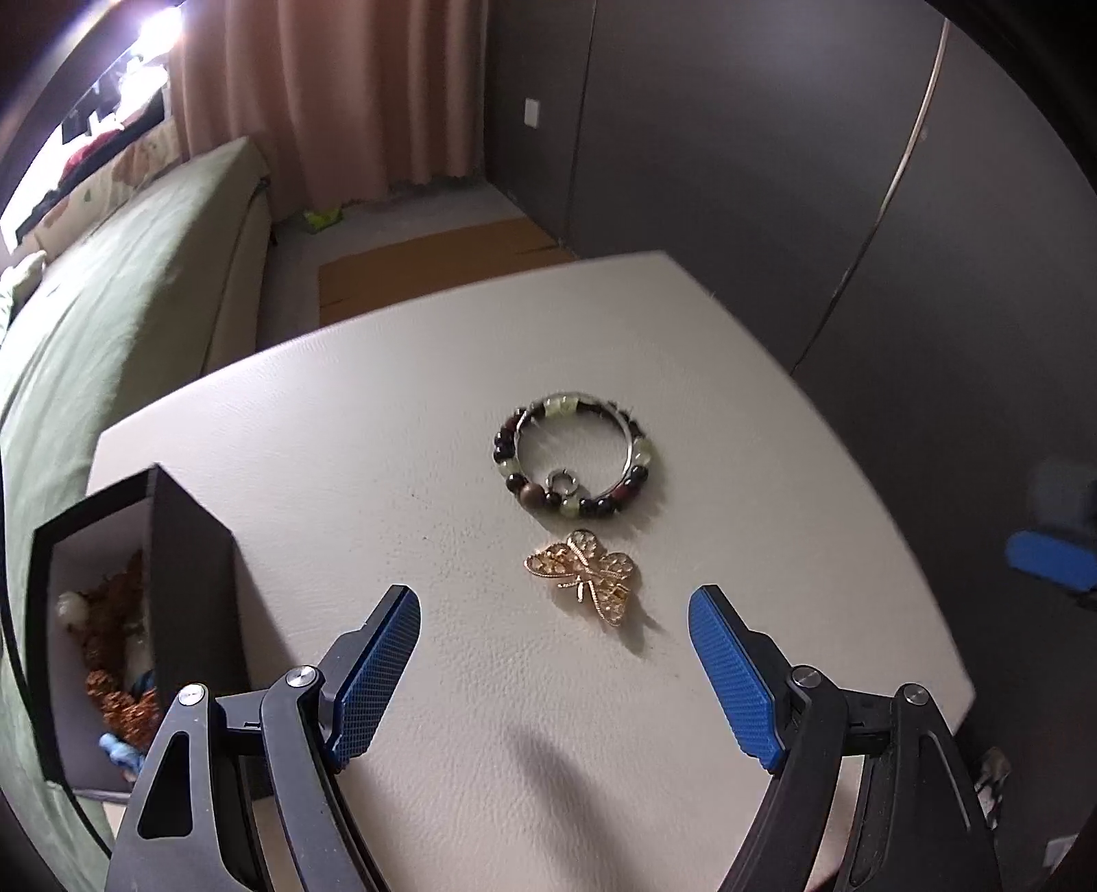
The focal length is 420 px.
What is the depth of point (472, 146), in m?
1.135
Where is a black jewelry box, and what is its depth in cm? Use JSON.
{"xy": [196, 546], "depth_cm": 11.1}
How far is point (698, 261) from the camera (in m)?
0.627
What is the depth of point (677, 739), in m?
0.119
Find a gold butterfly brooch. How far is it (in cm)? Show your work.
Location: (581, 562)
Opposite edges: (550, 544), (628, 596)
Size in the image = sqrt((628 - 550)**2 + (596 - 544)**2) = 94 px
Physical size ~ 3.4 cm
Distance from the camera = focal length * physical size / size in the image = 420 * 3.4 / 94 = 15.2 cm
